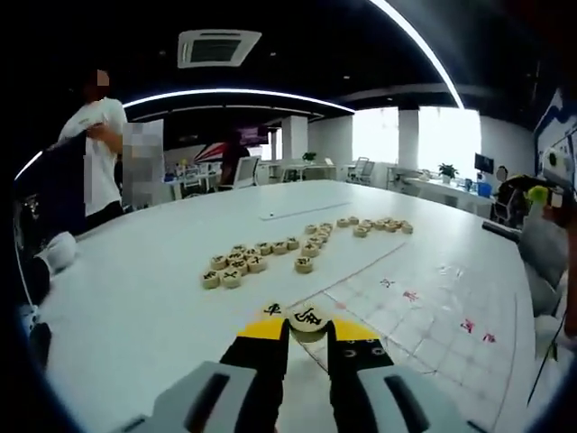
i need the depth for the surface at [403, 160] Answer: 13.7 feet.
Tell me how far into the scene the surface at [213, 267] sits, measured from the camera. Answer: 0.8 feet.
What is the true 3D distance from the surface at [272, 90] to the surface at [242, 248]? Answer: 14.7 feet.
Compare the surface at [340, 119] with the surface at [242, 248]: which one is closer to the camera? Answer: The surface at [242, 248].
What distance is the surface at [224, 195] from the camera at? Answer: 2.6 feet.
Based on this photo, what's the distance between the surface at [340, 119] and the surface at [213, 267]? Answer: 21.4 feet.
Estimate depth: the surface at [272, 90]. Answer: 11.1 feet.
